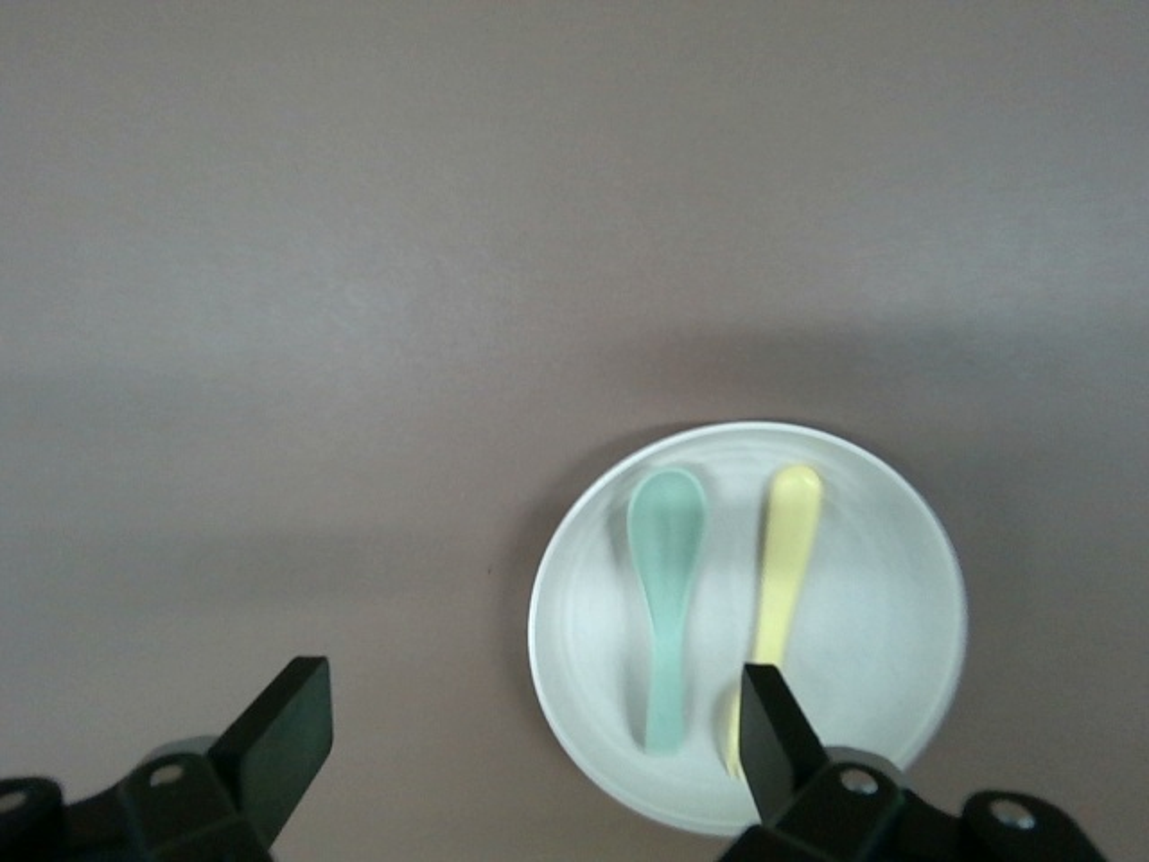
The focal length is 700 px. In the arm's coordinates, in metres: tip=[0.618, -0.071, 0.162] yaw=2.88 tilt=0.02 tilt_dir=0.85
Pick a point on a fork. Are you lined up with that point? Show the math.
Fork: at (789, 566)
Where the gripper would land: (560, 542)
Gap right in the picture ≈ 0.106 m
Gap up in the picture ≈ -0.016 m
Picture right, in the arm's axes = (cos(yaw), sin(yaw)) = (cos(2.88), sin(2.88)) = (-0.966, 0.259)
Picture up, in the arm's axes = (-sin(yaw), cos(yaw)) = (-0.259, -0.966)
Move = gap right × picture right + gap up × picture up = 0.106 × (-0.966, 0.259) + (-0.016) × (-0.259, -0.966) = (-0.098, 0.043) m
Target = tip + move = (0.618, -0.071) + (-0.098, 0.043) = (0.520, -0.028) m
Length of the move = √((-0.098)² + 0.043²) = 0.107 m
Lined up (within 0.02 m)? 0.107 ≥ 0.02, so no
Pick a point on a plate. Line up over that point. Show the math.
Plate: at (898, 593)
Where the gripper would land: (560, 542)
Gap right in the picture ≈ 0.160 m
Gap up in the picture ≈ -0.032 m
Picture right, in the arm's axes = (cos(yaw), sin(yaw)) = (cos(2.88), sin(2.88)) = (-0.966, 0.259)
Picture up, in the arm's axes = (-sin(yaw), cos(yaw)) = (-0.259, -0.966)
Move = gap right × picture right + gap up × picture up = 0.160 × (-0.966, 0.259) + (-0.032) × (-0.259, -0.966) = (-0.146, 0.072) m
Target = tip + move = (0.618, -0.071) + (-0.146, 0.072) = (0.472, 0.001) m
Length of the move = √((-0.146)² + 0.072²) = 0.163 m
Lined up before the move (within 0.02 m)? 0.163 ≥ 0.02, so no
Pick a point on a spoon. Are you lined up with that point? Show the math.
Spoon: at (666, 593)
Where the gripper would land: (560, 542)
Gap right in the picture ≈ 0.049 m
Gap up in the picture ≈ -0.028 m
Picture right, in the arm's axes = (cos(yaw), sin(yaw)) = (cos(2.88), sin(2.88)) = (-0.966, 0.259)
Picture up, in the arm's axes = (-sin(yaw), cos(yaw)) = (-0.259, -0.966)
Move = gap right × picture right + gap up × picture up = 0.049 × (-0.966, 0.259) + (-0.028) × (-0.259, -0.966) = (-0.040, 0.040) m
Target = tip + move = (0.618, -0.071) + (-0.040, 0.040) = (0.578, -0.031) m
Length of the move = √((-0.040)² + 0.040²) = 0.057 m
Lined up (within 0.02 m)? 0.057 ≥ 0.02, so no
